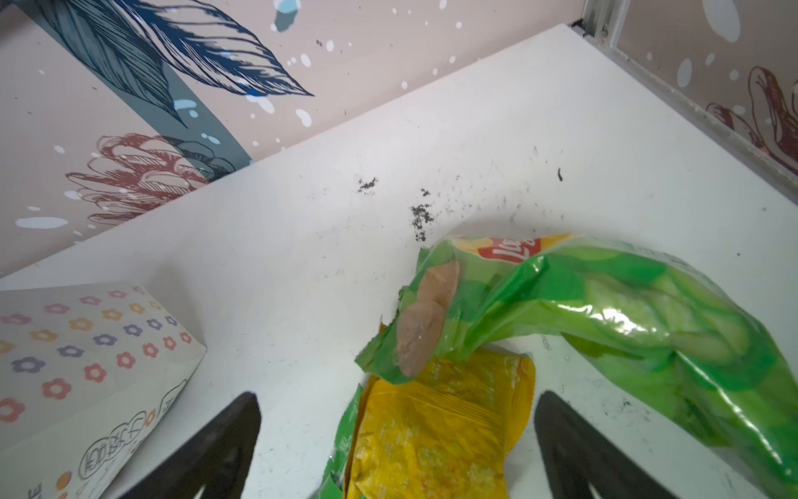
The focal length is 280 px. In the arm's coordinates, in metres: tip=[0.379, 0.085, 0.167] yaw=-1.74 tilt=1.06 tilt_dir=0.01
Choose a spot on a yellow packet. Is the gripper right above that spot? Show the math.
Yellow packet: pixel (437, 431)
Spot straight below the gripper: (444, 420)
Error right in the image ≈ -0.005 m
Error up in the image ≈ -0.005 m
Image right, in the arm's axes = (cos(yaw), sin(yaw)) = (cos(-1.74), sin(-1.74)) = (-0.168, -0.986)
Image up, in the arm's axes = (-sin(yaw), cos(yaw)) = (0.986, -0.168)
Move = error right · image right + error up · image up = -0.005 · (-0.168, -0.986) + (-0.005) · (0.986, -0.168) = (-0.004, 0.006) m
New position = tip + move = (0.379, 0.085) + (-0.004, 0.006) = (0.375, 0.091) m
Length of the move = √((-0.004)² + 0.006²) = 0.007 m
Lined up (within 0.02 m)? 0.007 < 0.02, so yes
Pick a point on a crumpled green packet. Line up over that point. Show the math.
Crumpled green packet: pixel (604, 311)
Spot straight below the gripper: (444, 420)
Error right in the image ≈ 0.077 m
Error up in the image ≈ 0.031 m
Image right, in the arm's axes = (cos(yaw), sin(yaw)) = (cos(-1.74), sin(-1.74)) = (-0.168, -0.986)
Image up, in the arm's axes = (-sin(yaw), cos(yaw)) = (0.986, -0.168)
Move = error right · image right + error up · image up = 0.077 · (-0.168, -0.986) + 0.031 · (0.986, -0.168) = (0.018, -0.081) m
New position = tip + move = (0.379, 0.085) + (0.018, -0.081) = (0.397, 0.004) m
Length of the move = √(0.018² + (-0.081)²) = 0.083 m
Lined up already (within 0.02 m)? 0.083 ≥ 0.02, so no
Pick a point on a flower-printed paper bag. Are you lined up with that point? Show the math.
Flower-printed paper bag: pixel (85, 346)
Spot straight below the gripper: (444, 420)
Error right in the image ≈ -0.273 m
Error up in the image ≈ 0.046 m
Image right, in the arm's axes = (cos(yaw), sin(yaw)) = (cos(-1.74), sin(-1.74)) = (-0.168, -0.986)
Image up, in the arm's axes = (-sin(yaw), cos(yaw)) = (0.986, -0.168)
Move = error right · image right + error up · image up = -0.273 · (-0.168, -0.986) + 0.046 · (0.986, -0.168) = (0.091, 0.261) m
New position = tip + move = (0.379, 0.085) + (0.091, 0.261) = (0.470, 0.346) m
Length of the move = √(0.091² + 0.261²) = 0.276 m
Lined up (within 0.02 m)? 0.276 ≥ 0.02, so no
